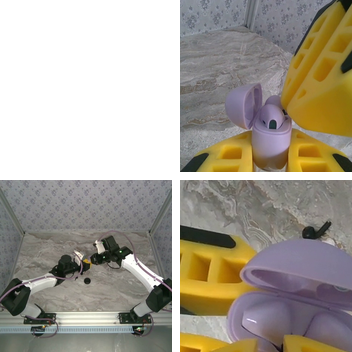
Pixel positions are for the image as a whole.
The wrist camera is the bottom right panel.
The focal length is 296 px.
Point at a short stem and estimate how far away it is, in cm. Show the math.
Pixel: (319, 231)
Endpoints: (302, 235), (328, 228)
Size in pixels = sqrt((328 - 302)^2 + (235 - 228)^2) = 27 px
Physical size: about 2.8 cm
Distance = focal length * physical size / size in pixels = 296 * 2.8 / 27 = 30.7 cm
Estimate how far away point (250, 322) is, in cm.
9.9
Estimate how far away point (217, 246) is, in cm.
11.6
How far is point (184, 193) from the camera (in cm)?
41.3
